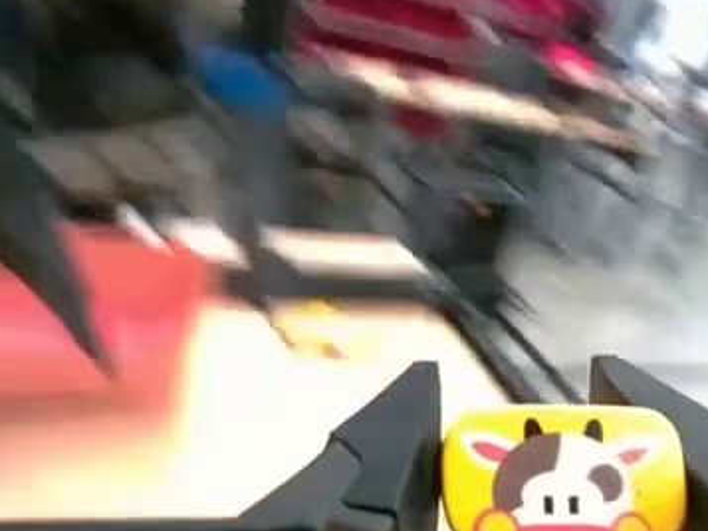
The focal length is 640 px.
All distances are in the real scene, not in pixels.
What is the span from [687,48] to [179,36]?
15.231 feet

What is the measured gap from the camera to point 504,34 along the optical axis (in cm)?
408.4

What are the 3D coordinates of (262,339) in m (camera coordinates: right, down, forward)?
(-0.081, 0.069, 0.613)

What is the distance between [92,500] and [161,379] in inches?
4.14

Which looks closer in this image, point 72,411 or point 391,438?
point 391,438

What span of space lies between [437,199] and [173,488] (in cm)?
222.5

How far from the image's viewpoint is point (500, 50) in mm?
3895

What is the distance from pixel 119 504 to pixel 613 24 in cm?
451.6

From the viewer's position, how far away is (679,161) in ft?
12.922

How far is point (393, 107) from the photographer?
3.183 meters

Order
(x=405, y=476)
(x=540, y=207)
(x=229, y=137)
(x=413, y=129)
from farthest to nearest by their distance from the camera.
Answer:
(x=540, y=207)
(x=413, y=129)
(x=229, y=137)
(x=405, y=476)

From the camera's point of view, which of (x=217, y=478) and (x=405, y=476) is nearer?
(x=405, y=476)

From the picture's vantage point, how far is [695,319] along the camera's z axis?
315.1cm

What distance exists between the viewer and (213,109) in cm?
25.1

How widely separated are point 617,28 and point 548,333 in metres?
2.559

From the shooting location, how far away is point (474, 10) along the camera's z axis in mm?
4019

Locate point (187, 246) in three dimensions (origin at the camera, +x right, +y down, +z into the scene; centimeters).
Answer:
(-13.8, -1.6, 57.0)

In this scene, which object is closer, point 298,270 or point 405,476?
point 405,476

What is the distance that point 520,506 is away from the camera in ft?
0.223

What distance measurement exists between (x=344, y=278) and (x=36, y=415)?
34.6 centimetres

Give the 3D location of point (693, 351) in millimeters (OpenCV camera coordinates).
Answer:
(1578, 401, 2783)

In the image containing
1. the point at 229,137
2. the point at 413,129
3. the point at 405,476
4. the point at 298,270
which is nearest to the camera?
the point at 405,476

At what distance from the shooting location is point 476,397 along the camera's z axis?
0.591 meters
